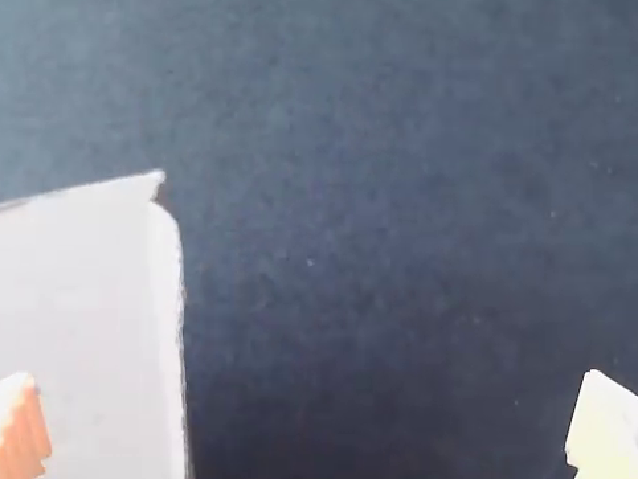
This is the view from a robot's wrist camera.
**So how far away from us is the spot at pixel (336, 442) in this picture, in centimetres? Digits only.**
33.4

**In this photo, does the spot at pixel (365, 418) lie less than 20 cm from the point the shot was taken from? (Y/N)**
N.

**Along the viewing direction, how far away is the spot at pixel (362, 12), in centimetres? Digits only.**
43.2

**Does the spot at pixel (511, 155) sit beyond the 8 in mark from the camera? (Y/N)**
Y.

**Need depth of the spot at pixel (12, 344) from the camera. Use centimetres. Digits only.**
25.9

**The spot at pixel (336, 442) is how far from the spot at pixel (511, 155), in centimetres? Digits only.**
17.3

